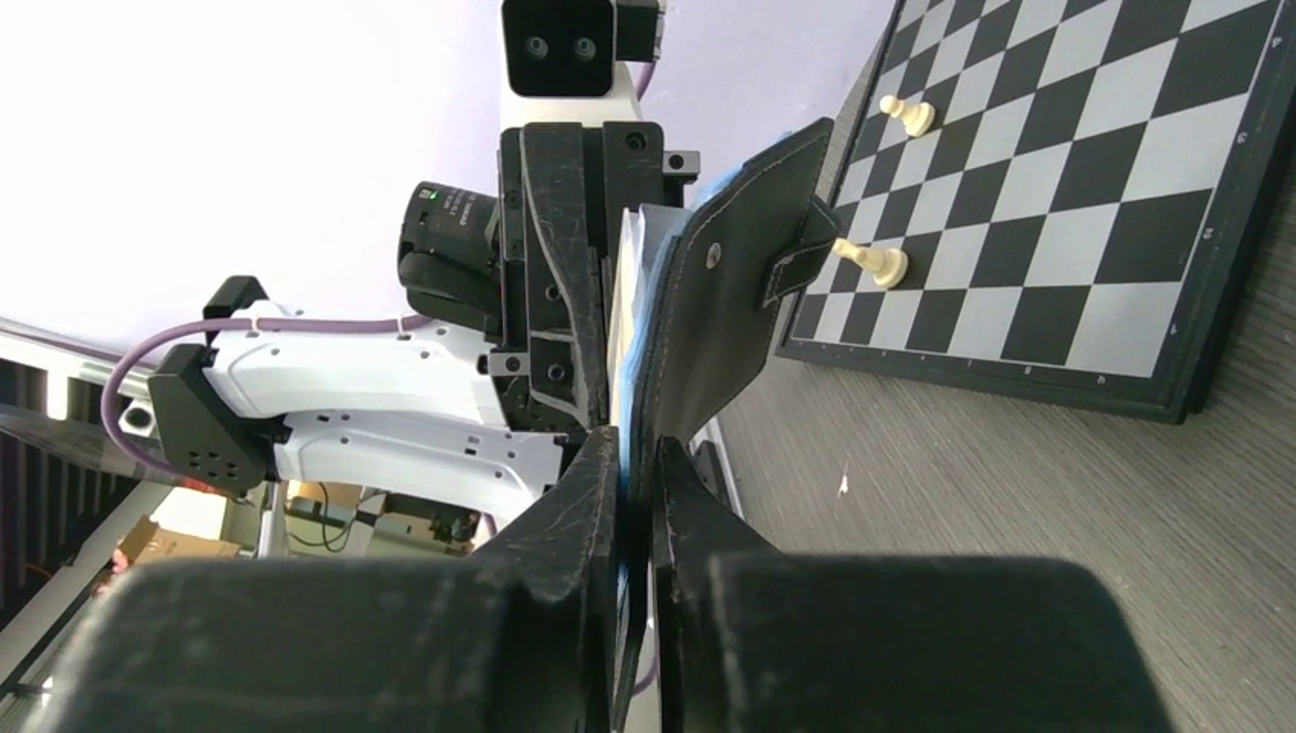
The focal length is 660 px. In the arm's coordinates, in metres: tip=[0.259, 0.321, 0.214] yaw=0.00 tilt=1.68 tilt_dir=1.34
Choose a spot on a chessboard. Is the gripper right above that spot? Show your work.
Chessboard: pixel (1069, 206)
Where the gripper would land: (1228, 660)
Error right in the picture ≈ 0.074 m, ignoring height (the point only appears left of the landing spot because of the viewpoint)
Error up in the picture ≈ 0.166 m
Picture right, in the arm's axes = (cos(yaw), sin(yaw)) = (cos(0.00), sin(0.00)) = (1.000, 0.000)
Picture up, in the arm's axes = (-sin(yaw), cos(yaw)) = (0.000, 1.000)
Move = error right * picture right + error up * picture up = 0.074 * (1.000, 0.000) + 0.166 * (0.000, 1.000) = (0.074, 0.166) m
New position = tip + move = (0.259, 0.321) + (0.074, 0.166) = (0.333, 0.487) m
Distance to move = sqrt(0.074^2 + 0.166^2) = 0.182 m
Lined up (within 0.02 m)? 0.182 >= 0.02, so no
